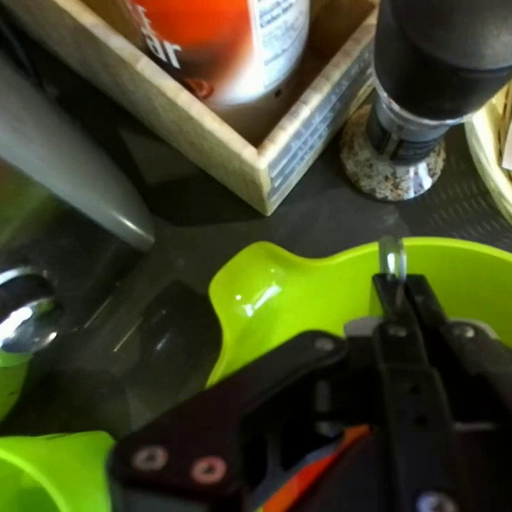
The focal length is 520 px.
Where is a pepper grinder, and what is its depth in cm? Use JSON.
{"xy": [455, 47], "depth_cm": 16.5}
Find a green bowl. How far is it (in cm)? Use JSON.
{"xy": [284, 294], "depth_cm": 20.7}
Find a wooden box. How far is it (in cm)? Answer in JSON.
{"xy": [259, 171], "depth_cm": 22.4}
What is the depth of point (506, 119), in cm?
31.5
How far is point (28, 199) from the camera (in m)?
0.171
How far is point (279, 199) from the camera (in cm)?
28.5
